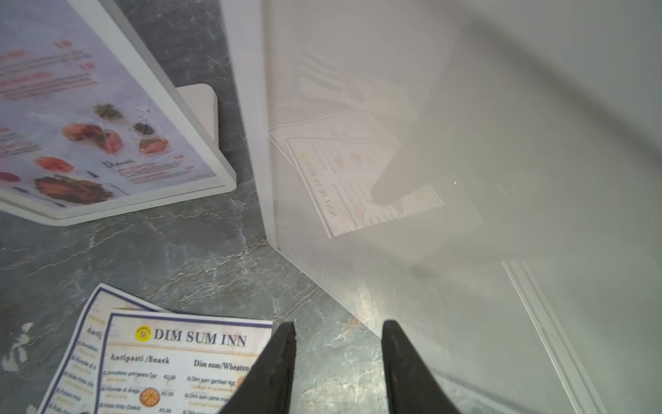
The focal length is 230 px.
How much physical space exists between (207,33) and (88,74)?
6.92 inches

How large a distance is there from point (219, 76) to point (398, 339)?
27.1cm

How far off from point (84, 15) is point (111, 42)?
1.1 cm

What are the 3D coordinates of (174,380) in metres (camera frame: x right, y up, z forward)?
(-0.137, -0.142, 0.199)

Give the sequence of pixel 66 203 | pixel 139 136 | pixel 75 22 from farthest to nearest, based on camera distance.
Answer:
pixel 66 203, pixel 139 136, pixel 75 22

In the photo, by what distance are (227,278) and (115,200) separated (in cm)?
11.2

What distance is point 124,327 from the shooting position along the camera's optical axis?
20.2cm

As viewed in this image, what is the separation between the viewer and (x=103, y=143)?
0.147m

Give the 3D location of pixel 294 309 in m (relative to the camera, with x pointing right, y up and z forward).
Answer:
(-0.035, -0.090, 0.211)

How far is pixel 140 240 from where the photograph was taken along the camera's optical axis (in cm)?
21.5

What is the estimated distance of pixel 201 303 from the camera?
209 mm

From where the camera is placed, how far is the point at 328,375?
20.4 centimetres

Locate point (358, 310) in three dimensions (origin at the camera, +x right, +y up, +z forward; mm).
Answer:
(23, -91, 212)

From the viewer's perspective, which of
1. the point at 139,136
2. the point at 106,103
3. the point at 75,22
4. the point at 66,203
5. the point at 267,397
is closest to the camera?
the point at 267,397

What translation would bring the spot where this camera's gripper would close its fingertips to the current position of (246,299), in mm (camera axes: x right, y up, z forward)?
(-80, -30, 115)

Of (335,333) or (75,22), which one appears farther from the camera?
(335,333)

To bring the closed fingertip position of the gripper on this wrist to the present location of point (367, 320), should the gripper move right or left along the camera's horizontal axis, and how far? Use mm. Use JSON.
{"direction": "right", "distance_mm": 30}

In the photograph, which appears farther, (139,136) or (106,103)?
(139,136)

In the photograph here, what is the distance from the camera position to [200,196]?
21.9cm

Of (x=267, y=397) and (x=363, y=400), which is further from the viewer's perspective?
(x=363, y=400)

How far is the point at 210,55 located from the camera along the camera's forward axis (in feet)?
0.800

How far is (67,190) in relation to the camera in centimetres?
17.6

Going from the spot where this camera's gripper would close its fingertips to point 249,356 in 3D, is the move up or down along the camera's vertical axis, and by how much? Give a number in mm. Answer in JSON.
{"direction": "down", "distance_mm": 74}

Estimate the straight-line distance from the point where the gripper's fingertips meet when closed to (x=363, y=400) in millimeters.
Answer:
155

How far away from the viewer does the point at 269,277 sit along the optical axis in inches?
8.43

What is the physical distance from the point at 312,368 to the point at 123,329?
16.7 cm

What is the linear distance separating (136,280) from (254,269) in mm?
106
